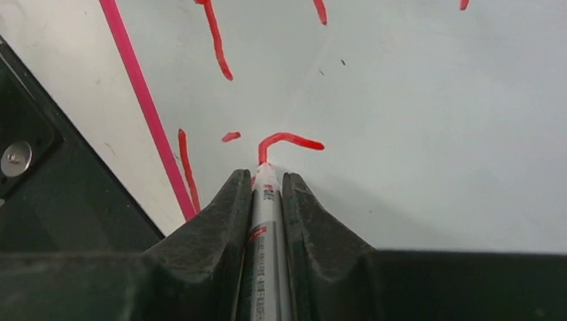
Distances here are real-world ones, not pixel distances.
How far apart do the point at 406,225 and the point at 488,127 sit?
52 millimetres

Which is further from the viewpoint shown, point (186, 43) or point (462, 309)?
point (186, 43)

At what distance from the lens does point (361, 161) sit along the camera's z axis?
17.2 centimetres

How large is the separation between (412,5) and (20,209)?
0.315 meters

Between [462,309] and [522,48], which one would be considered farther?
[522,48]

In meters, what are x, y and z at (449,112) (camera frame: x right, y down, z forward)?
(0.060, -0.018, 0.157)

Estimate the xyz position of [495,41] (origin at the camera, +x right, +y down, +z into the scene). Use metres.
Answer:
(0.071, -0.040, 0.144)

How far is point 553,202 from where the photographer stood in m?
0.167

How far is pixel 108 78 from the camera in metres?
0.337

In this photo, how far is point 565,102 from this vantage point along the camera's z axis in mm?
150

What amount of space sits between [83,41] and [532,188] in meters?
0.341

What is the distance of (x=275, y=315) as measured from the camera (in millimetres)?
81

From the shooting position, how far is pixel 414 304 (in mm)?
32

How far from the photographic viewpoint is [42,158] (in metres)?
0.327

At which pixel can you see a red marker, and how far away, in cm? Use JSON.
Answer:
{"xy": [263, 278], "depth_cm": 9.1}

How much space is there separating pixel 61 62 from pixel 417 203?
1.033ft

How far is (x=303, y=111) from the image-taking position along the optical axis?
16.7 centimetres

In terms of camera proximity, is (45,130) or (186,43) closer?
(186,43)
